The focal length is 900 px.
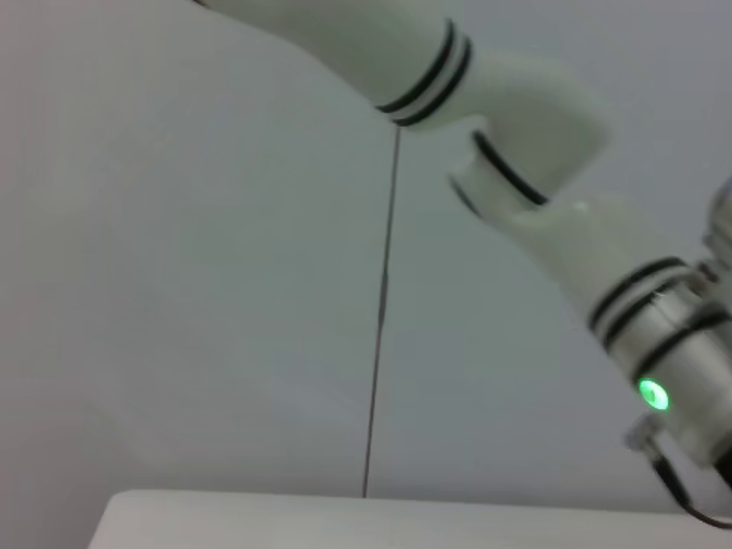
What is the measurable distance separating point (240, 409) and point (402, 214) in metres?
0.197

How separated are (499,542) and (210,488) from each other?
0.725 ft

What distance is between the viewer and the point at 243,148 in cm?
68.2

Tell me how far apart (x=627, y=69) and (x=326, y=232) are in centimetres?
28.8

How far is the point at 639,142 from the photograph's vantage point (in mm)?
754

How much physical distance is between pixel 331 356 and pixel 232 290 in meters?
0.092

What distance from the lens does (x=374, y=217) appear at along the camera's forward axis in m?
0.706

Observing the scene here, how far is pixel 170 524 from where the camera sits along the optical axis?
1.949ft

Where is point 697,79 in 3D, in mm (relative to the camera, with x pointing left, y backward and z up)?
(-280, -760, 165)

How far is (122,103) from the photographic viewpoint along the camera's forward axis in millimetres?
661

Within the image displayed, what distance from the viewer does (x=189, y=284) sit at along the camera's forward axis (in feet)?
2.232

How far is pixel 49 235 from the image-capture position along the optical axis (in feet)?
2.159

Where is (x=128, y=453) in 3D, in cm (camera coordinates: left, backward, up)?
(17.7, -68.0, -13.3)

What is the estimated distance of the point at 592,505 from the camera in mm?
757

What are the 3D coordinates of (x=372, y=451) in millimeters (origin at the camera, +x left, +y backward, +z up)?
(-5, -719, -141)

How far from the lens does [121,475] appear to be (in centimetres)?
68.0

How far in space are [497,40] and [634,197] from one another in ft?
0.573

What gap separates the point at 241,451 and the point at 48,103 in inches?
11.56
